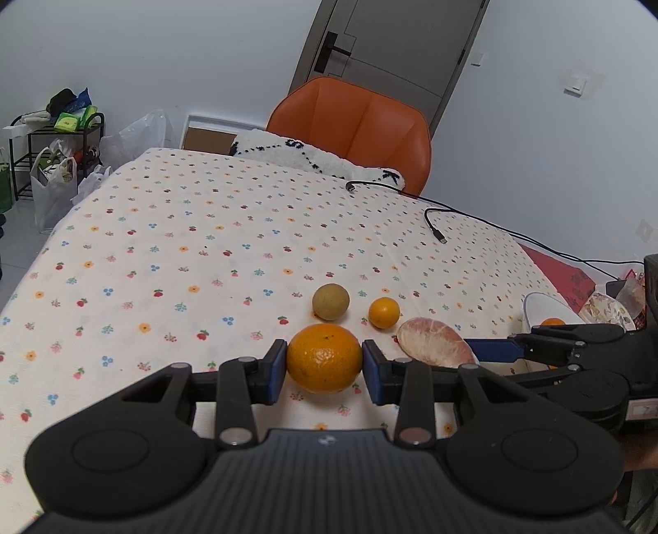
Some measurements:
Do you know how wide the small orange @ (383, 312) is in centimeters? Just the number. 2.4
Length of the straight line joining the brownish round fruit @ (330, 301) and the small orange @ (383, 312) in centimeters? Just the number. 4.3
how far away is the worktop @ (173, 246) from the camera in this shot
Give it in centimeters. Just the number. 22.9
